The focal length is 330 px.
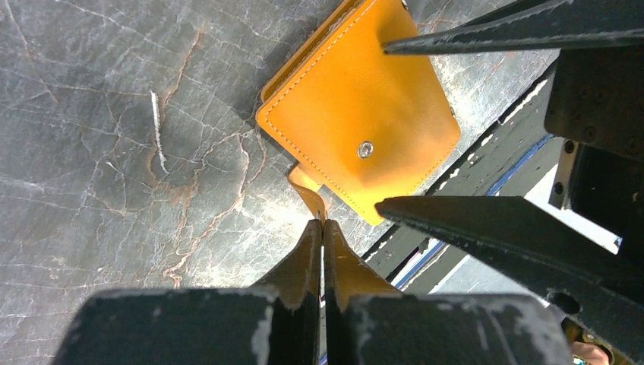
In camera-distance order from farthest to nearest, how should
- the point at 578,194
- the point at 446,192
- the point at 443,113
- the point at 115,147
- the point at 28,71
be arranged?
the point at 446,192 > the point at 443,113 > the point at 578,194 > the point at 115,147 > the point at 28,71

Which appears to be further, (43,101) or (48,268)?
(48,268)

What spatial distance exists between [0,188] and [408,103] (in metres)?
0.165

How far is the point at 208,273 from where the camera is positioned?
0.573 ft

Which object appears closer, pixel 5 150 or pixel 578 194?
pixel 5 150

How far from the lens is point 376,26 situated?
0.132 metres

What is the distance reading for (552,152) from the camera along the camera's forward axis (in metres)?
0.297

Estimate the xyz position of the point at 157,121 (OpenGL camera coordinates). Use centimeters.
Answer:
(-6.4, 2.4, -12.3)

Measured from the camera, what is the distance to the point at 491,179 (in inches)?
10.71

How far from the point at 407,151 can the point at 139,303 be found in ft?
0.522

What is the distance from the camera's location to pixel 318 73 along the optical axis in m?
0.131

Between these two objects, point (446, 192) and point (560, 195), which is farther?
point (446, 192)

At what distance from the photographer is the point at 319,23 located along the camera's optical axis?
0.441ft

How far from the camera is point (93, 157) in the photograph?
0.119 meters

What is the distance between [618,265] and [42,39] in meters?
0.195

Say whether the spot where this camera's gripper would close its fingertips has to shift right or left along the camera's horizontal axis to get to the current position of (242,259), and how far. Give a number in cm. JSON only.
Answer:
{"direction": "left", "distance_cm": 4.5}

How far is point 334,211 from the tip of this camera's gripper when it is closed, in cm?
5.0

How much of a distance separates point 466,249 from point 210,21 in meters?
0.129

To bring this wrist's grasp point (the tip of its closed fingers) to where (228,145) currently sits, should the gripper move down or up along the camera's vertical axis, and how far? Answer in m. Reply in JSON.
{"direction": "up", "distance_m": 0.035}

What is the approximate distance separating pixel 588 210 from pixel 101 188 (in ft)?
0.670

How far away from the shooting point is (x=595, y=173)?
0.139m

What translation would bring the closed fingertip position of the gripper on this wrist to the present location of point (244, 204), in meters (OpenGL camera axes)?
(-0.039, 0.008, -0.014)

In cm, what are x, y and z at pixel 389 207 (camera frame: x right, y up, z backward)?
(2.9, -1.1, -15.0)

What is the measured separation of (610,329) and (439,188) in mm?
145

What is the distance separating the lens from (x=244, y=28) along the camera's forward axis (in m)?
0.122

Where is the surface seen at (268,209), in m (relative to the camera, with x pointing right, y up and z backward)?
(-0.031, -0.014, -0.172)

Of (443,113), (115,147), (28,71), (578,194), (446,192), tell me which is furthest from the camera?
(446,192)
